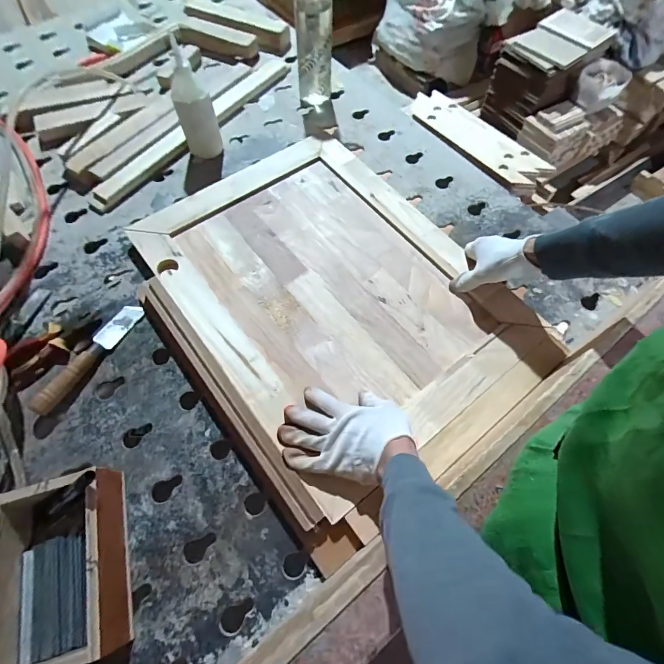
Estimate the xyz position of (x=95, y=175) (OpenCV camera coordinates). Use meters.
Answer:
(-0.427, -0.283, 0.686)

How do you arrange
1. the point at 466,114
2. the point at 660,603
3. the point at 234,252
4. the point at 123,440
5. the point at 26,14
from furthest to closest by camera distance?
the point at 466,114
the point at 26,14
the point at 234,252
the point at 123,440
the point at 660,603

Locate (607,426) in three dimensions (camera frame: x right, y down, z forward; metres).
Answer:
(0.177, 0.061, 0.240)

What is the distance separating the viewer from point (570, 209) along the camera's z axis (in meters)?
1.507

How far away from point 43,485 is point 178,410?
167 millimetres

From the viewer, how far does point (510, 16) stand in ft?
5.168

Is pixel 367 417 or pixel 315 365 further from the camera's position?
pixel 315 365

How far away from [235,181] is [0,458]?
1.798 feet

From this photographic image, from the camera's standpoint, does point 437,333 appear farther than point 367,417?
Yes

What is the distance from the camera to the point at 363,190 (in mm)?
700

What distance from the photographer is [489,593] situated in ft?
0.712

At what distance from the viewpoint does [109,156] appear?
702 millimetres

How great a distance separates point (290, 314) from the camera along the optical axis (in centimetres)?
59.2

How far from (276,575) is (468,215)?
0.668 metres

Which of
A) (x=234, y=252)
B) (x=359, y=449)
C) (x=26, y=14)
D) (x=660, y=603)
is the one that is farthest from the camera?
(x=26, y=14)

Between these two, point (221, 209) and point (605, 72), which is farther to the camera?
point (605, 72)

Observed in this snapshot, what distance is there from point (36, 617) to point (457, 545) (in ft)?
1.500

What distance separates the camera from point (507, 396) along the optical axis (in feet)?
1.757

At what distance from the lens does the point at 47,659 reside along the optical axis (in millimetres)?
381

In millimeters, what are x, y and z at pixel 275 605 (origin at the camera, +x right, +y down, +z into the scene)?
(-67, 322, 442)

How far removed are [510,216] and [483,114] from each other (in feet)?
4.102

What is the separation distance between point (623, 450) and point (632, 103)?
1.904 metres

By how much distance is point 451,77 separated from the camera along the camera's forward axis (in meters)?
1.806
